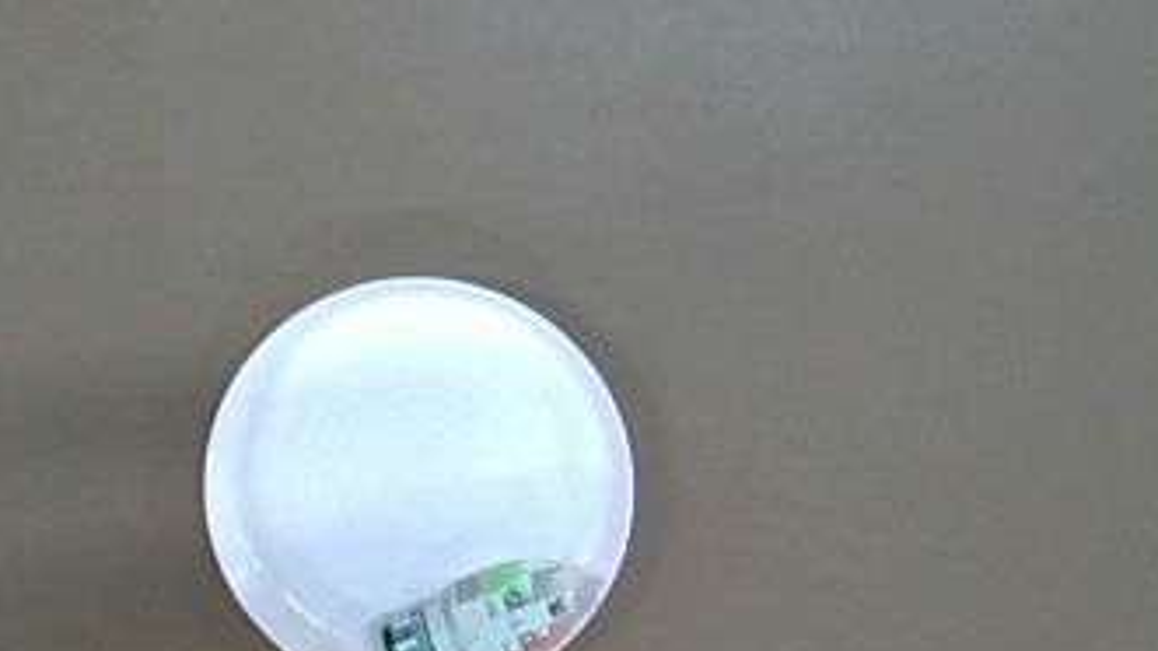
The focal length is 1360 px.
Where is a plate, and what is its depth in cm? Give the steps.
Location: (414, 442)
Endpoints: (204, 488), (631, 488)
Apparent size = 631 - 204 = 427 px
Actual size: about 18.4 cm
Depth = focal length * actual size / apparent size = 1360 * 18.4 / 427 = 58.6 cm
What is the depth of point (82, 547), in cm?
60.3
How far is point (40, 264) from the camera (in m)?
0.592
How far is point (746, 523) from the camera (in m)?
0.596
